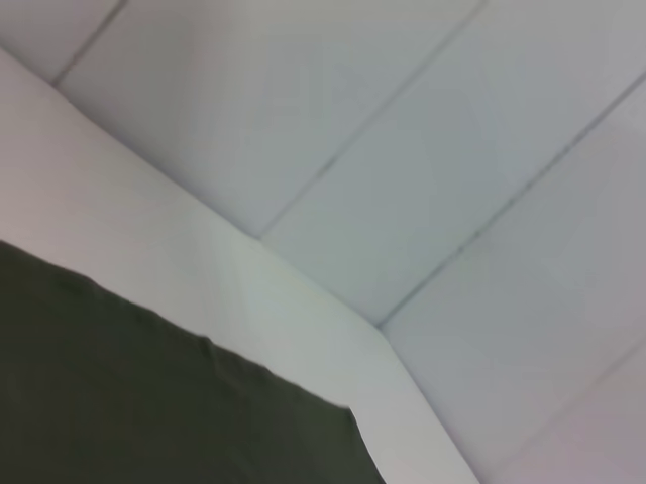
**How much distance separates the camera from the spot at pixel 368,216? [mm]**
1081 mm

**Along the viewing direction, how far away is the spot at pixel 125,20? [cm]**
78.6 cm

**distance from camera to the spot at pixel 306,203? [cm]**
101.7 cm

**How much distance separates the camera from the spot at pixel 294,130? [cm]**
93.4 cm

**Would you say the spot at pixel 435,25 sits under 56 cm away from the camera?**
No

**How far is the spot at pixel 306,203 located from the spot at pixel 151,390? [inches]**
23.4 in

